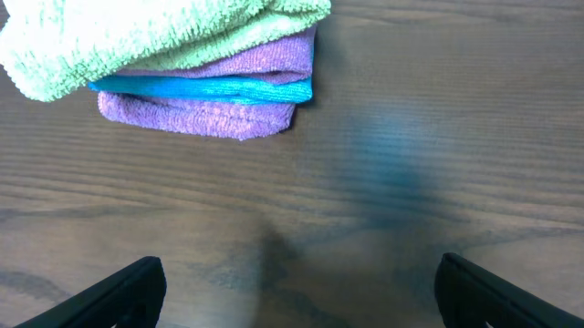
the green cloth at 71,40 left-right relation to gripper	Left.
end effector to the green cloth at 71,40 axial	0.078 meters.
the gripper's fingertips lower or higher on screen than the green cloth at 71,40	Lower.
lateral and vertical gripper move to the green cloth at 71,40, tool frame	Left by 0.104 meters, then up by 0.064 meters.
